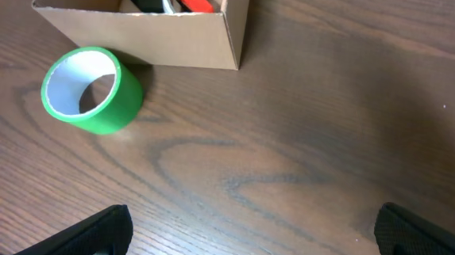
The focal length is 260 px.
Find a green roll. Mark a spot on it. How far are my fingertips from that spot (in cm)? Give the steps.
Where the fingertips would meet: at (251, 223), depth ≈ 9.5 cm
Green roll: at (90, 62), depth ≈ 30.3 cm
Forward = object depth - fingertip depth = 30.3 - 9.5 = 20.8 cm
Right of the fingertips ≈ -19.0 cm
Down from the fingertips ≈ -11.4 cm
Distance = √(forward² + right² + down²) = √(20.8² + (-19.0)² + (-11.4)²) = 30.4 cm
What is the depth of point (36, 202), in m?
0.287
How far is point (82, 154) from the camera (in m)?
0.300
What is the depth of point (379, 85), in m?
0.298
